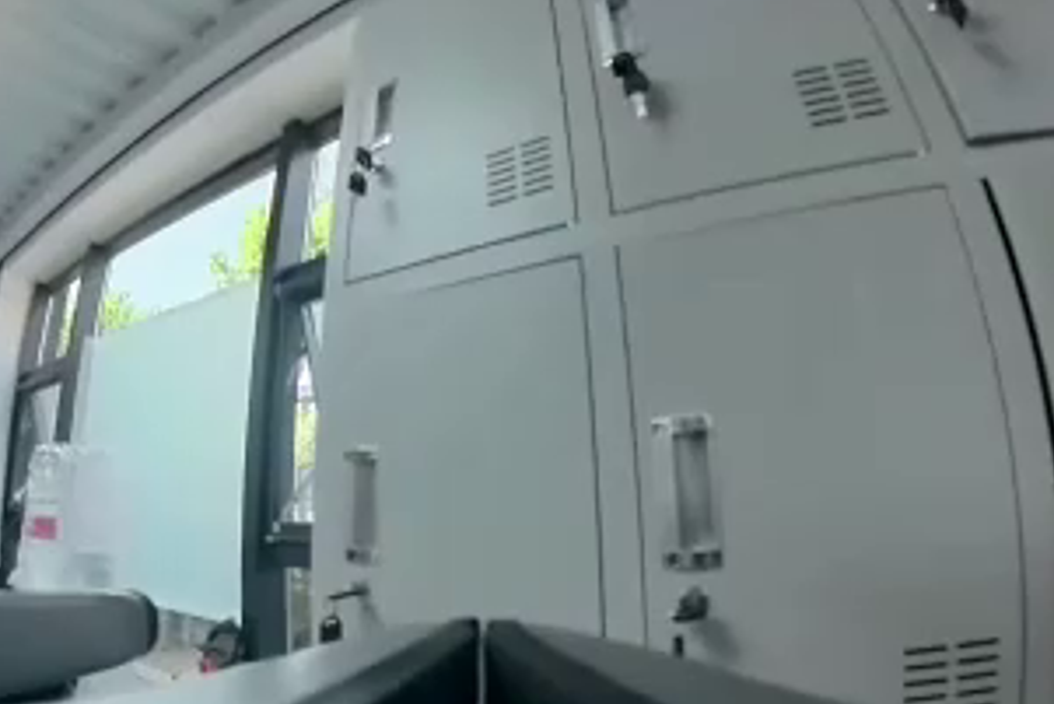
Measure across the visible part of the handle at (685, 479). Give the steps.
Real size ≈ 10.9 cm
Edges: (681, 414), (691, 568)
Size in the image = √((691 − 681)² + (568 − 414)²) = 154 px
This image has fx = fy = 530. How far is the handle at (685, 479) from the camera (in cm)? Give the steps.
Distance from the camera = focal length × real size / size in the image = 530 × 10.9 / 154 = 37.5 cm
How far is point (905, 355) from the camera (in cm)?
30.3
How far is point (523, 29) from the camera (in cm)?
52.8
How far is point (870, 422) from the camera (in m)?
0.31
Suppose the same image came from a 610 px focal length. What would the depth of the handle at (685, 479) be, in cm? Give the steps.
Distance from the camera = focal length × real size / size in the image = 610 × 10.9 / 154 = 43.2 cm
